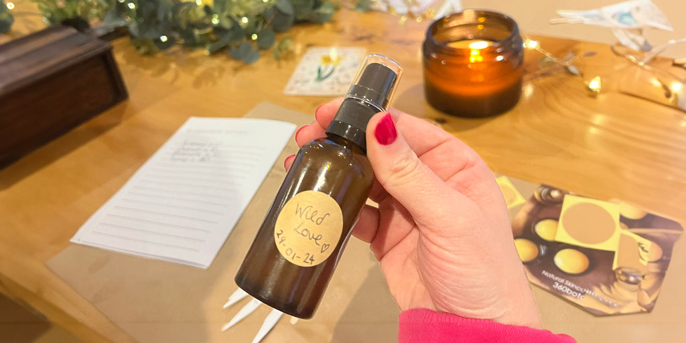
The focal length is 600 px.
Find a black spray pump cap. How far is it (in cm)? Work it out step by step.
Position in the image: (366, 97)
Edges: (344, 137), (389, 58)
Apparent size = √((389 − 344)² + (137 − 58)²) = 91 px
Actual size ≈ 4.6 cm
Distance = focal length × actual size ÷ apparent size = 600 × 4.6 ÷ 91 = 30.3 cm
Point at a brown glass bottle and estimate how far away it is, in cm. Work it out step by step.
Position in the image: (323, 193)
Edges: (270, 304), (386, 57)
Apparent size = √((386 − 270)² + (304 − 57)²) = 273 px
Actual size ≈ 13.4 cm
Distance = focal length × actual size ÷ apparent size = 600 × 13.4 ÷ 273 = 29.5 cm
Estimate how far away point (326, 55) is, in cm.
57.2
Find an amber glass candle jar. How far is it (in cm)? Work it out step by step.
Position in the image: (473, 63)
Edges: (465, 115), (481, 11)
Apparent size = √((481 − 465)² + (115 − 11)²) = 105 px
Actual size ≈ 7.9 cm
Distance = focal length × actual size ÷ apparent size = 600 × 7.9 ÷ 105 = 45.1 cm
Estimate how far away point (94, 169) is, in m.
0.471
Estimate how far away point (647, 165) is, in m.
0.420
